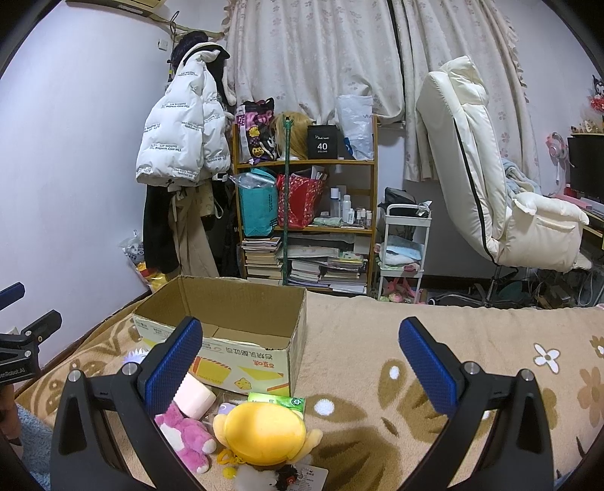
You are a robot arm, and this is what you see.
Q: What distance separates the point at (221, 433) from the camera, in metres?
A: 0.184 m
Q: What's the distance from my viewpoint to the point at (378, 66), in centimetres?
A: 89.7 cm
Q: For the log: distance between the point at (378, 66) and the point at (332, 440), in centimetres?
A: 143.7 cm
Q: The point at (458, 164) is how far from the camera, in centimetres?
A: 62.2 cm
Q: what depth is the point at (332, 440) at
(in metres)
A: 0.217 m
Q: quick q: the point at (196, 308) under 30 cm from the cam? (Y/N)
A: N
